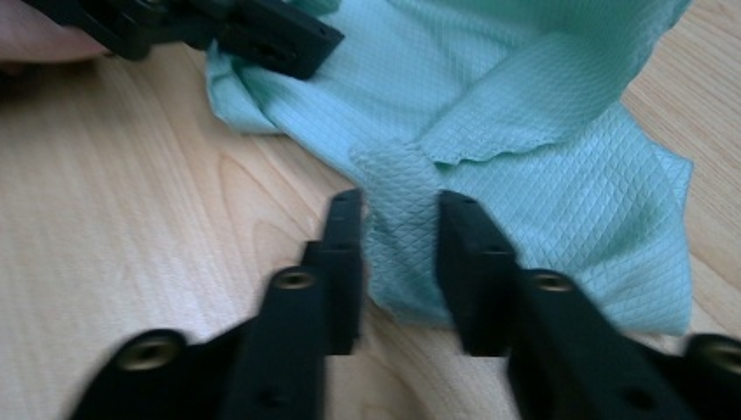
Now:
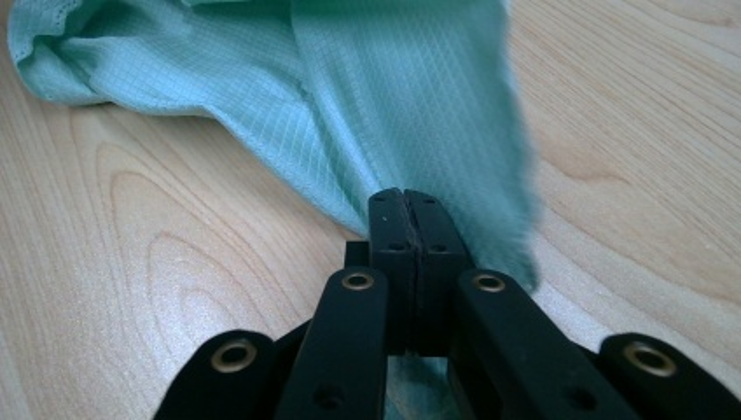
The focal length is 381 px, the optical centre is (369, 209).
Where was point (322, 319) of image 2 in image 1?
on the gripper
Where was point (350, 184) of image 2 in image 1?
hidden
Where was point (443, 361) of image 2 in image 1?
on the gripper
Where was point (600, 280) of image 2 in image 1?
out of view
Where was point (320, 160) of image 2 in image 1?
hidden
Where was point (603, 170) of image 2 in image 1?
out of view
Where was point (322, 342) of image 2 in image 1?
on the gripper
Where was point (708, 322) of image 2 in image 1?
out of view
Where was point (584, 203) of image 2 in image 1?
out of view
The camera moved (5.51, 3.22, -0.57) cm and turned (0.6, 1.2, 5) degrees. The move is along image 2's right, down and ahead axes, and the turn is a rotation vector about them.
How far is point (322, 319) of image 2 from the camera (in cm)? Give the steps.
Match in image 1: it moves with the camera, so can't triangulate
Depth: about 6.2 cm
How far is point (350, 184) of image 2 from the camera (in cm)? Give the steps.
Match in image 1: hidden, so can't triangulate
Depth: about 10.4 cm
